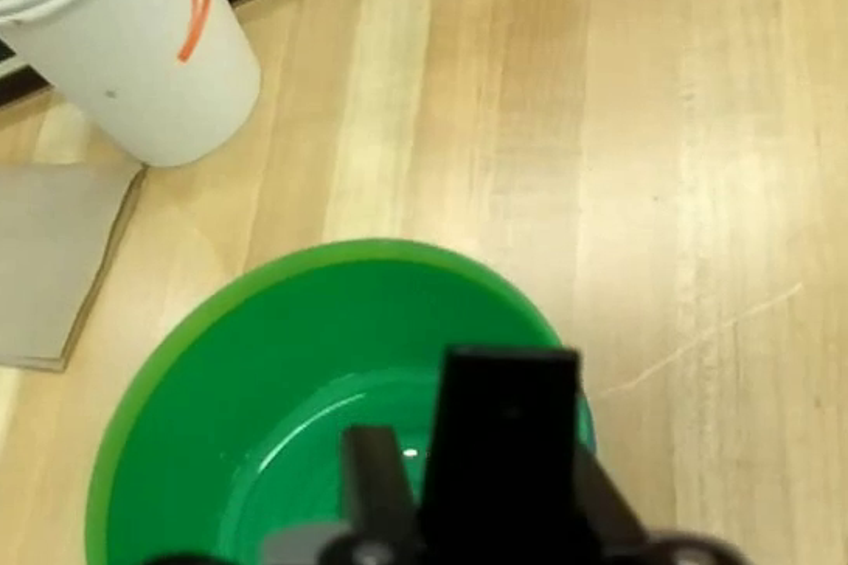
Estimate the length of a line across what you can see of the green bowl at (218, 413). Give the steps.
Actual span ≈ 11.9 cm
Opposite edges: (86, 550), (489, 268)
Apparent span = √((489 - 86)² + (550 - 268)²) = 492 px
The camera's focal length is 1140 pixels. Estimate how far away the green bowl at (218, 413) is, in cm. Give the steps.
Distance = focal length · actual span / apparent span = 1140 · 11.9 / 492 = 27.6 cm
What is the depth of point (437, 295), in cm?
27.7
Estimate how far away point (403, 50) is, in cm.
38.7
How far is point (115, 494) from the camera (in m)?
0.286
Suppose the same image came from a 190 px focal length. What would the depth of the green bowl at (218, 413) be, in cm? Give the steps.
Distance = focal length · actual span / apparent span = 190 · 11.9 / 492 = 4.6 cm
